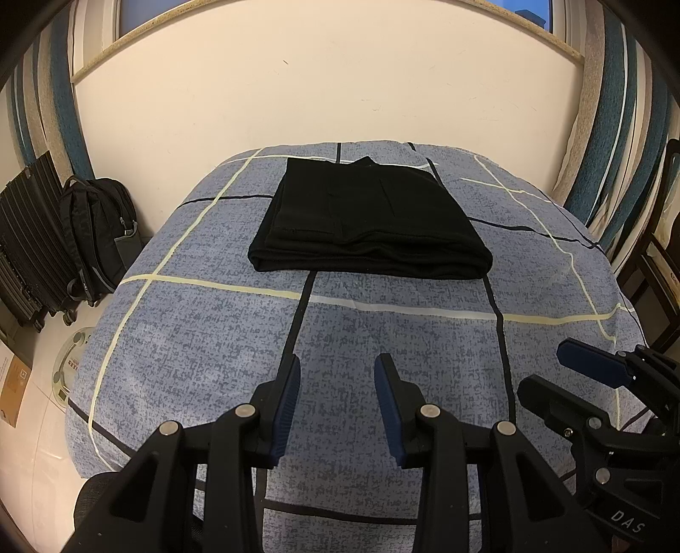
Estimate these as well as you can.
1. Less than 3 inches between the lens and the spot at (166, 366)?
no
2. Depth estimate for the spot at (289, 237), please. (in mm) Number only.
213
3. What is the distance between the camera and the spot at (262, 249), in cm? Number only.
21.6
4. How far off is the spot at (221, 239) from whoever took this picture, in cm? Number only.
25.5
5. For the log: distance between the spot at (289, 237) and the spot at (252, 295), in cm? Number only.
5.7
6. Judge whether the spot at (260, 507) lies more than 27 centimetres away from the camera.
no
